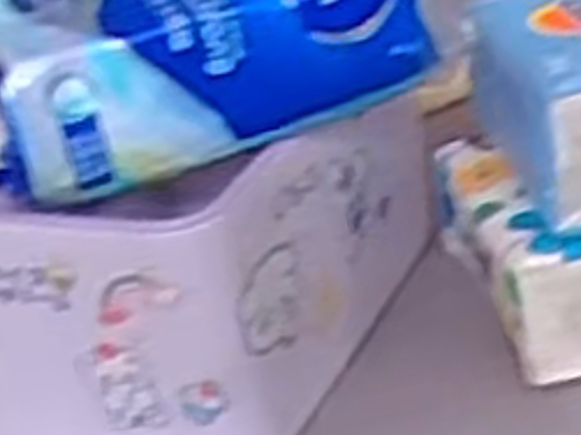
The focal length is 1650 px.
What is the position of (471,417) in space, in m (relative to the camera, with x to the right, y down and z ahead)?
(0.070, 0.077, 0.634)

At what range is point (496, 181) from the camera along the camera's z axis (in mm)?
662

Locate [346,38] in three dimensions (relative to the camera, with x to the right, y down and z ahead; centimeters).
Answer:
(2.0, -6.5, 59.8)

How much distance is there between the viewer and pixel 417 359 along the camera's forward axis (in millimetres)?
676

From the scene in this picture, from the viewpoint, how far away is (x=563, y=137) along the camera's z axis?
0.58 meters

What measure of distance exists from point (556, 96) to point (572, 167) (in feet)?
0.09

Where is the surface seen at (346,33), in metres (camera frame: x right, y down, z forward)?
(0.020, -0.067, 0.597)

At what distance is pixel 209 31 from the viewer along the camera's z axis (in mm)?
581

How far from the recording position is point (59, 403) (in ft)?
2.08

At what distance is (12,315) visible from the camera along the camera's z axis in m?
0.62

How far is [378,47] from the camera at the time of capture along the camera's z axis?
1.974 ft

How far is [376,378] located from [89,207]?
0.14m

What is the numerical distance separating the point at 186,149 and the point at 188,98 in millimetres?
19

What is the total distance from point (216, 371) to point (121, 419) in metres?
0.04

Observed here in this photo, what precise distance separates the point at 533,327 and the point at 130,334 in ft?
0.49

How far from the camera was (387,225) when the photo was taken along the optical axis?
27.97 inches

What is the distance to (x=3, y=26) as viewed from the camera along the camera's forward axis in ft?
1.94

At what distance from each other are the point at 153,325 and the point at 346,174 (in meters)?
0.12
